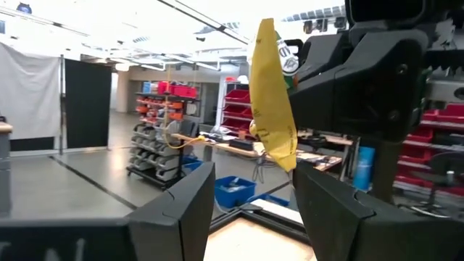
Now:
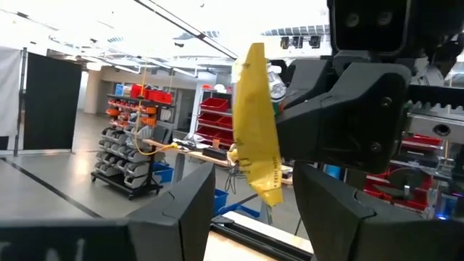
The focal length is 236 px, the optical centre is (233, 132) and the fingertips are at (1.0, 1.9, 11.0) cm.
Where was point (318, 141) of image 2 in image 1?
[333, 111]
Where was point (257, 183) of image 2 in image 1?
[275, 152]
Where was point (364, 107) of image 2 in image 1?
[380, 76]
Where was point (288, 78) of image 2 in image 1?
[304, 55]
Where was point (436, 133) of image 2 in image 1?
[457, 98]
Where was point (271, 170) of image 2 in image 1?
[287, 139]
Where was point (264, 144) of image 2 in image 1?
[279, 114]
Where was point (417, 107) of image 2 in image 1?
[441, 74]
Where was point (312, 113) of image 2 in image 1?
[325, 84]
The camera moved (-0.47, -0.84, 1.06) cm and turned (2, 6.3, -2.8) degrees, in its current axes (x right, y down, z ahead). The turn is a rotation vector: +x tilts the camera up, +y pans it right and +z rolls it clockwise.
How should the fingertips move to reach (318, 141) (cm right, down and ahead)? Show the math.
Match in image 1: (333, 111)
Lens distortion: small
Without the rotation = (333, 111) rotated by (-2, -6.3, 2.8) degrees = (304, 124)
Shift in y = 124 - 141 = -17 px
Pixels from centre = 124 - 132 = -8 px
Depth = (focal length * move down - pixels from centre * move ahead) / shift = (236 * (-0.84) - (-8) * 1.06) / (-17) = (-198.24 - (-8.48)) / (-17) = -189.76 / (-17) = 11.2 cm
Right of the camera = (x - centre x) * depth / focal length = (318 - 233) * 11.2 / 236 = 4.0 cm
Down from the camera = (y - centre y) * depth / focal length = (141 - 132) * 11.2 / 236 = 0.4 cm
Offset = (right, down, depth) - fingertips = (4.0, 0.4, 11.2) - (1.0, 1.9, 11.0) = (3.0, -1.5, 0.2) cm
Between the fingers? maybe
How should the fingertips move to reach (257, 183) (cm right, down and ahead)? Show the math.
Match in image 1: (275, 152)
Lens distortion: small
Without the rotation = (275, 152) rotated by (-2, -6.3, 2.8) degrees = (248, 161)
Shift in y = 161 - 183 = -22 px
Pixels from centre = 161 - 132 = 29 px
Depth = (focal length * move down - pixels from centre * move ahead) / shift = (236 * (-0.84) - 29 * 1.06) / (-22) = (-198.24 - 30.74) / (-22) = -228.98 / (-22) = 10.4 cm
Right of the camera = (x - centre x) * depth / focal length = (257 - 233) * 10.4 / 236 = 1.1 cm
Down from the camera = (y - centre y) * depth / focal length = (183 - 132) * 10.4 / 236 = 2.2 cm
Offset = (right, down, depth) - fingertips = (1.1, 2.2, 10.4) - (1.0, 1.9, 11.0) = (0.1, 0.3, -0.6) cm
Between the fingers? yes
